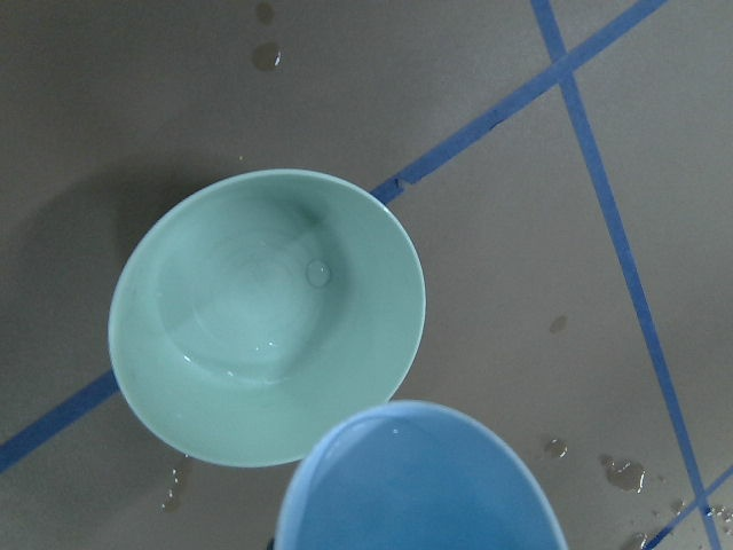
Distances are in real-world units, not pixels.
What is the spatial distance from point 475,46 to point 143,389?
203 mm

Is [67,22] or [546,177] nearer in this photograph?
[67,22]

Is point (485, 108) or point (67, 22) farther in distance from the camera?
point (485, 108)

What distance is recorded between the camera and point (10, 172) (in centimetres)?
18.8

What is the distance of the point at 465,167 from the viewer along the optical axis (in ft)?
0.849

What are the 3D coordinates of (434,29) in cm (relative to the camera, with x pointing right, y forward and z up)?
(3.0, 23.2, 10.7)

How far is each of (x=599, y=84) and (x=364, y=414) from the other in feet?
0.726

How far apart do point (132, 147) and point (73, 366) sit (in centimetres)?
9.2

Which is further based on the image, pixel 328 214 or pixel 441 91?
pixel 441 91

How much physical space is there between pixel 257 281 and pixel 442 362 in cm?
11.6

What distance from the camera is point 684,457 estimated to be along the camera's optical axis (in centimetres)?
41.2

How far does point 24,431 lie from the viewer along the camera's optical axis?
0.216 m

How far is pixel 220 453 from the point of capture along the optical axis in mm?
202

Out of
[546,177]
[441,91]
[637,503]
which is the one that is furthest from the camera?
[637,503]

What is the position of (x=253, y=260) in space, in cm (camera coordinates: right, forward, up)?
(-4.9, 22.8, 0.5)

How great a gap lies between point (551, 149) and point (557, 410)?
0.167 m

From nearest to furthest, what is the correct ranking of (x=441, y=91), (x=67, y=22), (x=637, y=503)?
(x=67, y=22)
(x=441, y=91)
(x=637, y=503)

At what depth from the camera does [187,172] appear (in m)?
0.210

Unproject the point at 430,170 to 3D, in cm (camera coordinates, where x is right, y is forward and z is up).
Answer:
(3.0, 25.2, 4.9)

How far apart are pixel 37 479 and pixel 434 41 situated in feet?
0.836

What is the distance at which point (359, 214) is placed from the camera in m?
0.209

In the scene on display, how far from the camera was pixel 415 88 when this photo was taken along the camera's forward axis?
0.237 meters

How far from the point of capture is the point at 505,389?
12.36 inches
